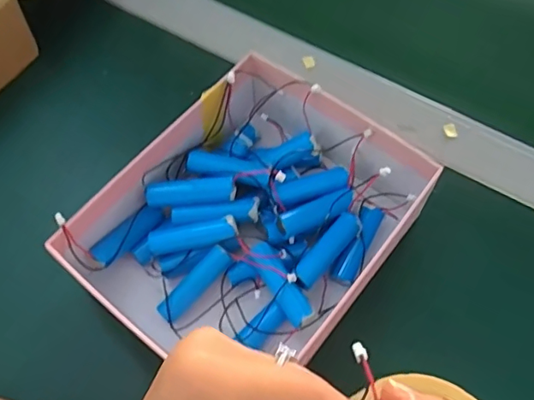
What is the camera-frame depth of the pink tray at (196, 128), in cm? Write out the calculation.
Edge pixels: (336, 97), (145, 344)
Real size across the line of sight ≈ 17.5 cm
Apparent size = √((336 − 145)² + (344 − 97)²) = 312 px
Focal length ≈ 540 px
Depth = focal length × real size ÷ apparent size = 540 × 17.5 ÷ 312 = 30.3 cm
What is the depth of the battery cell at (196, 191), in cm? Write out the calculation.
Edge pixels: (145, 196), (236, 188)
Real size across the line of sight ≈ 5.3 cm
Apparent size = √((236 − 145)² + (196 − 188)²) = 91 px
Depth = focal length × real size ÷ apparent size = 540 × 5.3 ÷ 91 = 31.5 cm
